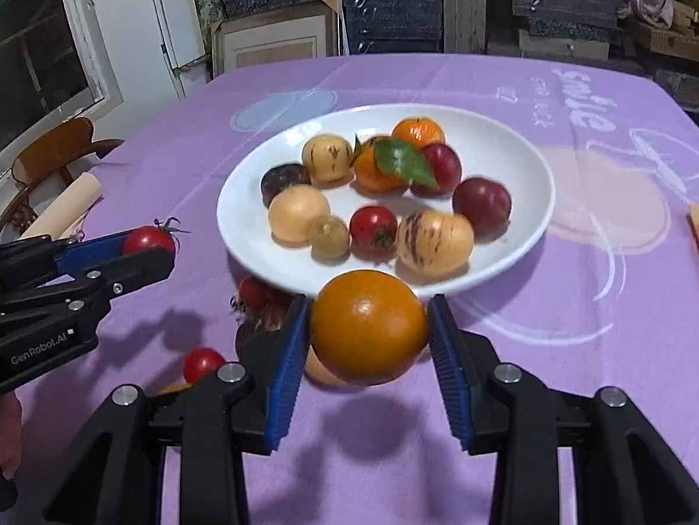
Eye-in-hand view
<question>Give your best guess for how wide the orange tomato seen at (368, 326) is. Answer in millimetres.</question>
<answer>Around 36 millimetres across.</answer>
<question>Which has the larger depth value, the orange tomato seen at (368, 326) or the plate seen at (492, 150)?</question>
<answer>My answer is the plate.</answer>
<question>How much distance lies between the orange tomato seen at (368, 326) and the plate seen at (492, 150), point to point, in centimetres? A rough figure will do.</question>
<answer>About 26 centimetres apart.</answer>
